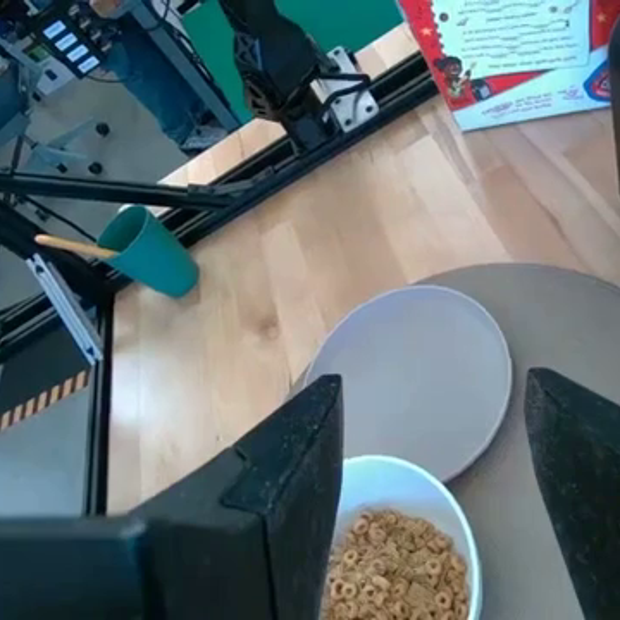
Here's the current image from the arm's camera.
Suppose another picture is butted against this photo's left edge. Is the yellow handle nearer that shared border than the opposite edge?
Yes
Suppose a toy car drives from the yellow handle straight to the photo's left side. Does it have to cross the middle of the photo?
No
